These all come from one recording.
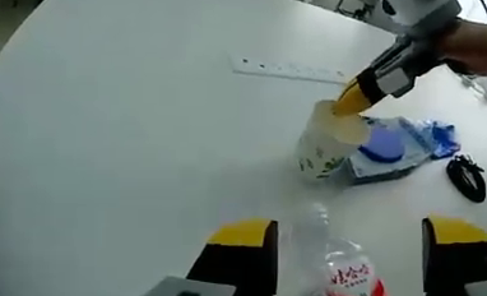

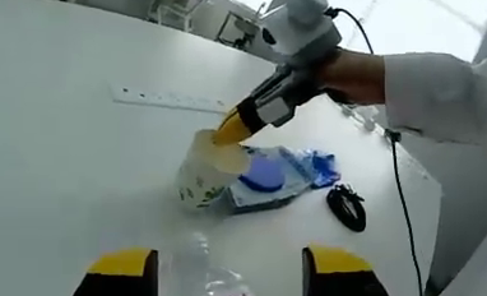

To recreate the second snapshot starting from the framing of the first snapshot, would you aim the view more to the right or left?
right

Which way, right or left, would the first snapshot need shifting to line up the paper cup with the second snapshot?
left

